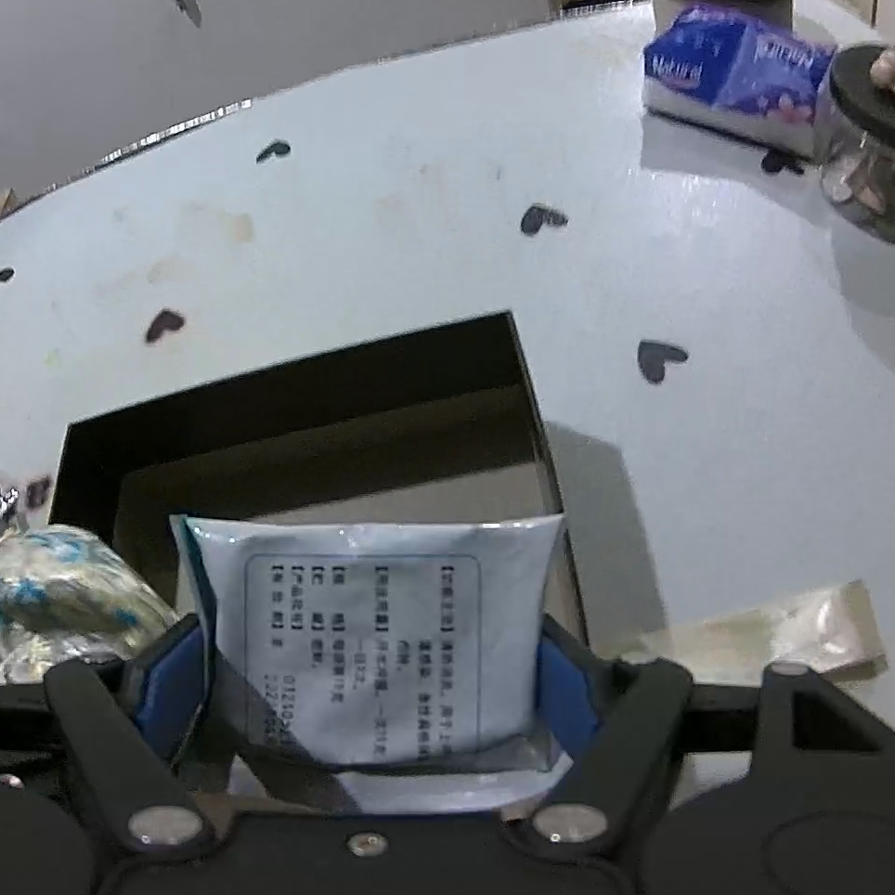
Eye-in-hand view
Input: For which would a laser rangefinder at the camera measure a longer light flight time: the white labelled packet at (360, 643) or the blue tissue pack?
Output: the blue tissue pack
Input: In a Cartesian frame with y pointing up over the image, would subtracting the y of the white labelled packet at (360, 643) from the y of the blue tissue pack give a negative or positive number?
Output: positive
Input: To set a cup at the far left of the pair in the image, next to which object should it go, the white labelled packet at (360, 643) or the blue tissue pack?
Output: the white labelled packet
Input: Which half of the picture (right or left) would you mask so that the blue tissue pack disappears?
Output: right
